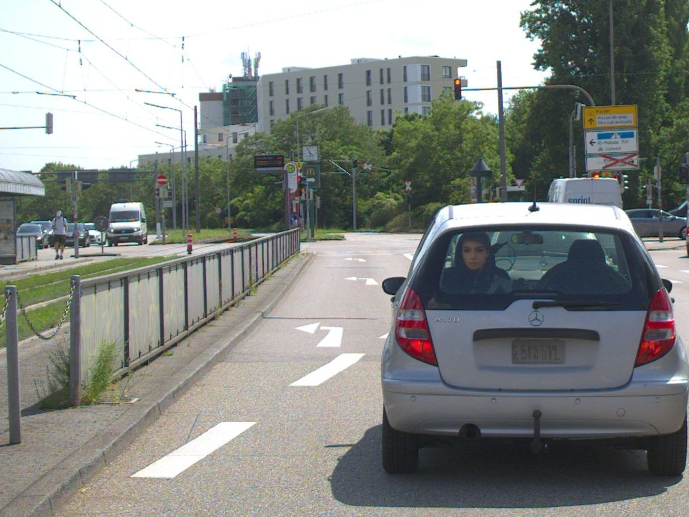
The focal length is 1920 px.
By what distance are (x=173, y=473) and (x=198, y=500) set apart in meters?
1.02

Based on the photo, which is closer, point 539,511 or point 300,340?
point 539,511

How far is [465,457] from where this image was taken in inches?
440

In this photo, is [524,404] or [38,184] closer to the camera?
[524,404]

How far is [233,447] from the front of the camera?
1258 centimetres

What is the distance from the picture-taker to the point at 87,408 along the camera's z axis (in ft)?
45.7

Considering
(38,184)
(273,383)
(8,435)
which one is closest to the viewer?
(8,435)

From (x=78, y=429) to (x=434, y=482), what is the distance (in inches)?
113

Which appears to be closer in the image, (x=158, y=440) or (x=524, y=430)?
(x=524, y=430)

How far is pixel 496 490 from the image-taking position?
10.5 metres

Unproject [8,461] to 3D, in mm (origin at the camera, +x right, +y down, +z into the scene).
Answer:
(-1938, 1164, 11183)

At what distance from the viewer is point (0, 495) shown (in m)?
9.76

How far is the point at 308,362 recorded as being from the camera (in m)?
19.5

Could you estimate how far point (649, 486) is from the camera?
10772mm

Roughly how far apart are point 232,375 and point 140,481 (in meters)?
6.98

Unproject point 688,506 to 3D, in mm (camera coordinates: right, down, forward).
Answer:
(1797, 1284, 10014)

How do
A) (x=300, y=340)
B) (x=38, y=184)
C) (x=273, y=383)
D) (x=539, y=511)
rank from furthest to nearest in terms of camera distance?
(x=38, y=184), (x=300, y=340), (x=273, y=383), (x=539, y=511)

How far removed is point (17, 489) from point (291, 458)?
8.16 ft

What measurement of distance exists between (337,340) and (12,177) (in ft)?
107

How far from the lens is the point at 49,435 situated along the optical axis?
12.3 meters

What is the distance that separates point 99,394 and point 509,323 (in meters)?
4.65

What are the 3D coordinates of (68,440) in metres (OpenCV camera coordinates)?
(-1.71, 1.12, 12.03)

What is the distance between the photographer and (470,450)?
416 inches
